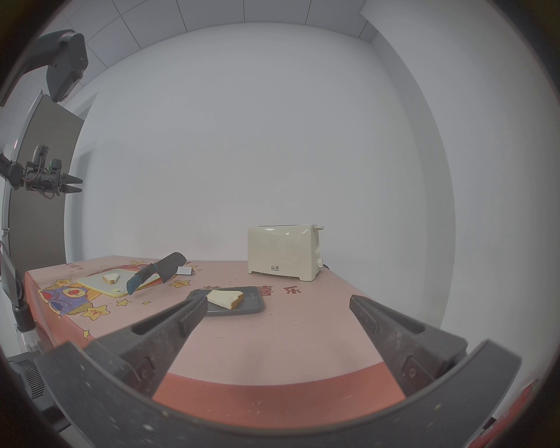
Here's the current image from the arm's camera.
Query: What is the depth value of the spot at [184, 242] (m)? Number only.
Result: 0.678
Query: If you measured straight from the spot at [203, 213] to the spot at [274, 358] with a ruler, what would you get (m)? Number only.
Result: 0.684
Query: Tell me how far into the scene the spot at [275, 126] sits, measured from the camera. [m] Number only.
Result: 0.722
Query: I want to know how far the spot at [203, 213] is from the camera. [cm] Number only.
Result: 69.0
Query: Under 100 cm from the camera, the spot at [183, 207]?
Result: Yep
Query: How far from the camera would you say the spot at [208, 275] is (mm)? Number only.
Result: 468
